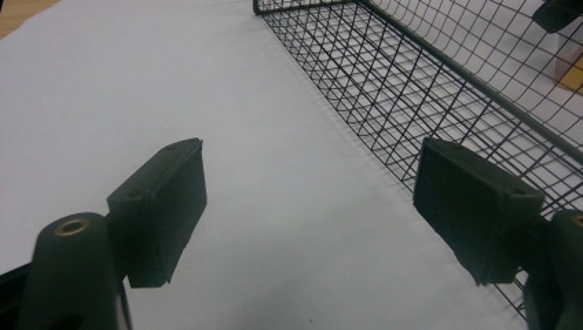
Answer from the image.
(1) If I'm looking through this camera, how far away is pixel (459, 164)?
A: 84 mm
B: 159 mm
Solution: A: 84 mm
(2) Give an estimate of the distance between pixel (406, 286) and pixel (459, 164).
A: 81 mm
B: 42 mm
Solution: A: 81 mm
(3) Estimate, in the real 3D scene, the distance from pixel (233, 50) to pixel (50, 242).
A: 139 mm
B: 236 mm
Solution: B: 236 mm
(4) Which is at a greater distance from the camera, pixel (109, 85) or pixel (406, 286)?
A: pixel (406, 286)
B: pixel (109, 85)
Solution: B: pixel (109, 85)
